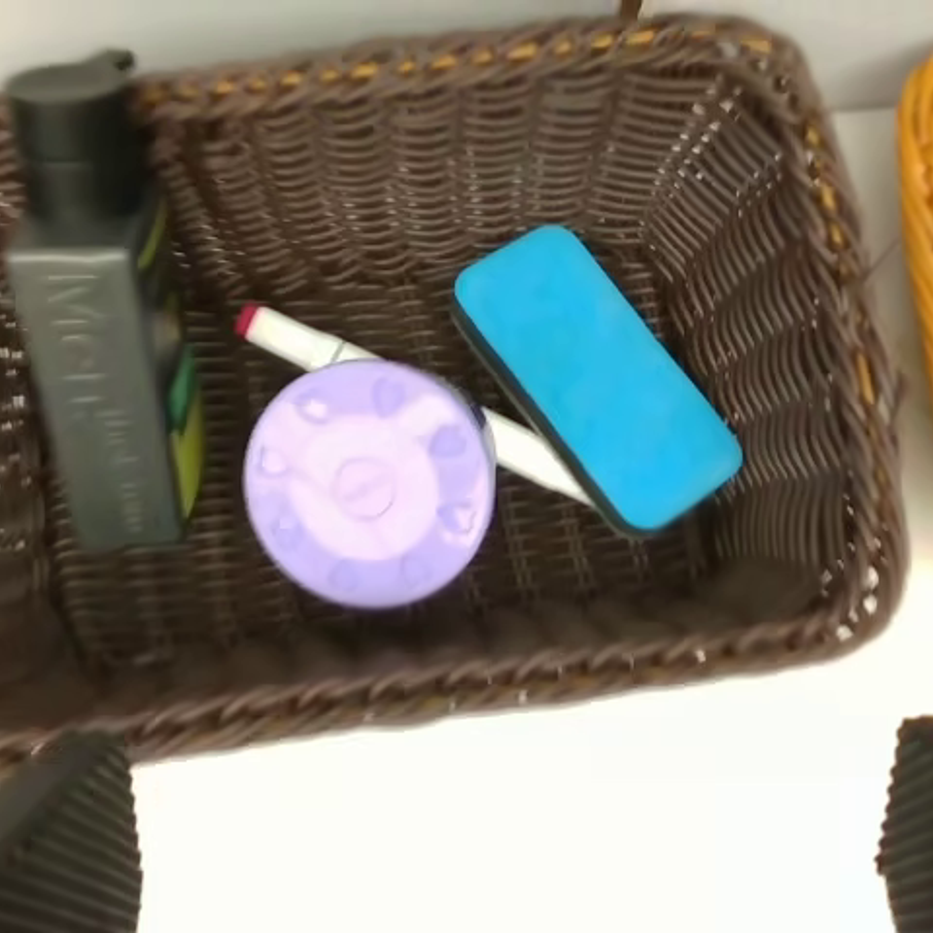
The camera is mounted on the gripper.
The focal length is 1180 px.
The bottle at 88,251 is located 24.1 centimetres from the end effector's fingertips.
Right now, the purple-lidded tub at 370,484 is 23.6 centimetres from the gripper tips.
The Euclidean distance from the gripper fingertips to the white marker at 300,345 is 31.2 centimetres.
